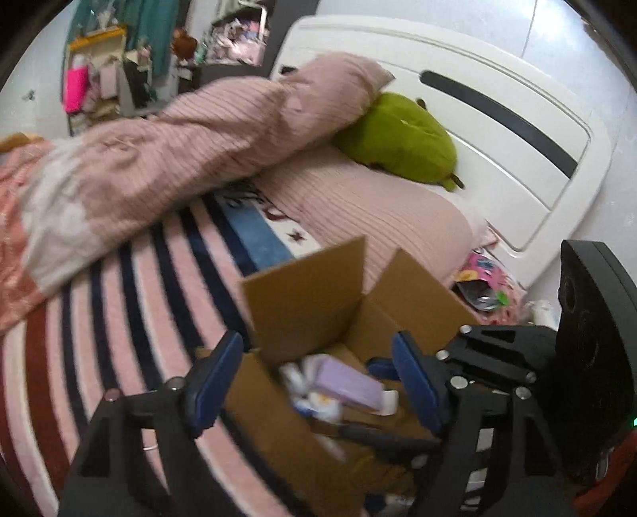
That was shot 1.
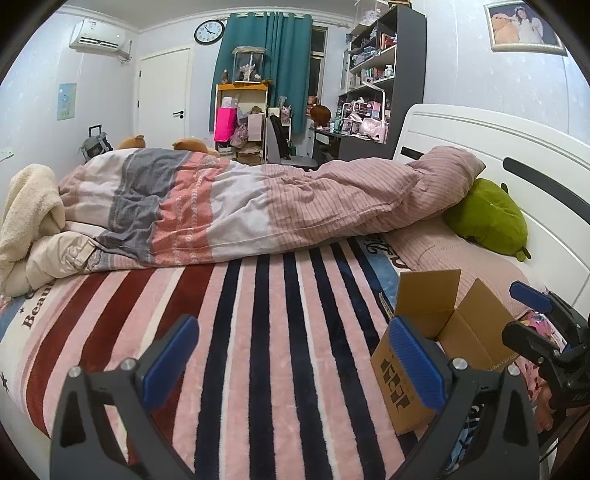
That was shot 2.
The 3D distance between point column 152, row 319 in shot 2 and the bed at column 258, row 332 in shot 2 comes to 21.1 centimeters.
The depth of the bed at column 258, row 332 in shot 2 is 38.1 centimeters.
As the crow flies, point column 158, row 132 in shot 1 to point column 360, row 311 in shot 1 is 45.6 centimeters.
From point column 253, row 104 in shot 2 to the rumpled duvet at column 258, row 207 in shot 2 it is 248.0 centimeters.
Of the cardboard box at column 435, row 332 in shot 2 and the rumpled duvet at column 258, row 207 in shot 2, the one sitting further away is the rumpled duvet.
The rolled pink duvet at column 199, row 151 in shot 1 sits 34.7 centimeters from the camera.
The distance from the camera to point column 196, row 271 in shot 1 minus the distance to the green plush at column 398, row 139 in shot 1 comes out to -13.4 centimeters.
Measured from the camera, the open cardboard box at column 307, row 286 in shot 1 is 20.6 centimeters away.
